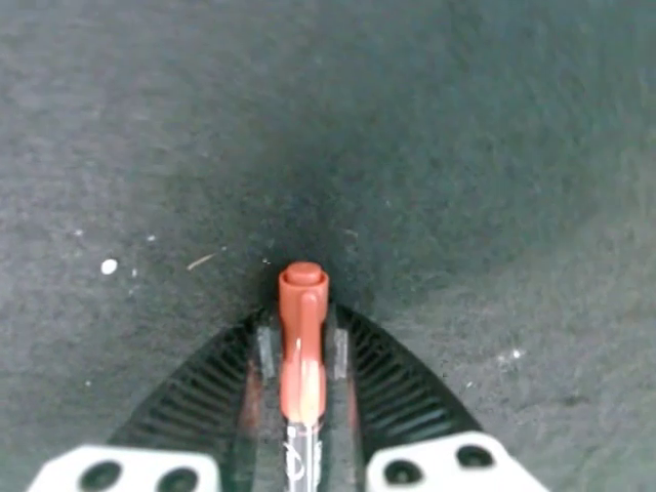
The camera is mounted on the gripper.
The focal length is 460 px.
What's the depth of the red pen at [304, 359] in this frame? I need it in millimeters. Roughly 116 millimeters.
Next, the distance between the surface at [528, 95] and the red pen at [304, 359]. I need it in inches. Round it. Approximately 3 inches.
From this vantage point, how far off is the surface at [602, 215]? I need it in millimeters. Somewhere near 136 millimeters.
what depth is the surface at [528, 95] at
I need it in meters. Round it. Close to 0.12 meters.
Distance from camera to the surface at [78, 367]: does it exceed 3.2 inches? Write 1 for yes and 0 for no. 1
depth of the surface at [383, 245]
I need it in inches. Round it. I'd say 5 inches.
